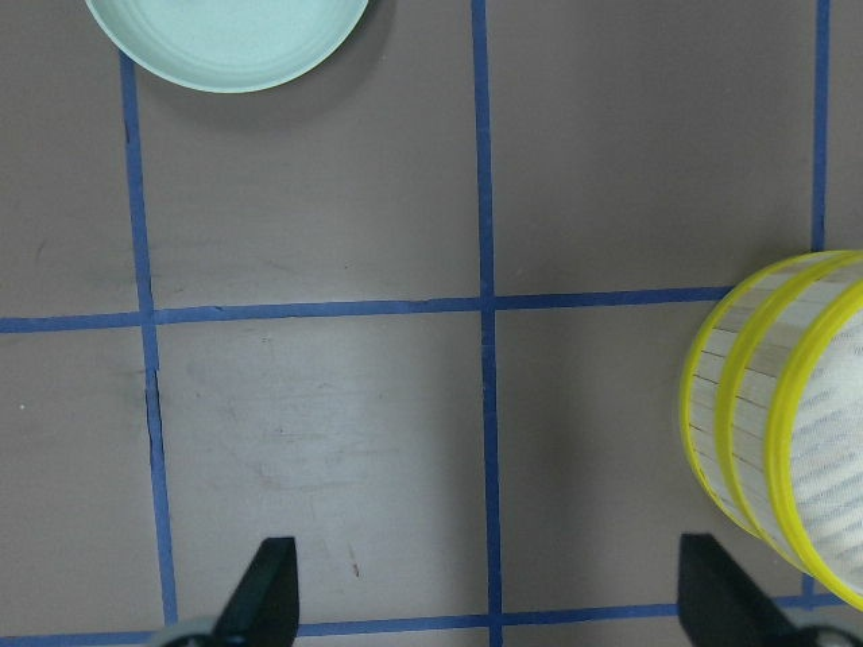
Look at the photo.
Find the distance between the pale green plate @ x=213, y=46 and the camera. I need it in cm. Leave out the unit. 42
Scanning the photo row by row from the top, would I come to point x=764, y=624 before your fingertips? no
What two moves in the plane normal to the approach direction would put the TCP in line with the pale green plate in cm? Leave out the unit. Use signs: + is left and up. (16, 22)
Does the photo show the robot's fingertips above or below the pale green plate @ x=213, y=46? below
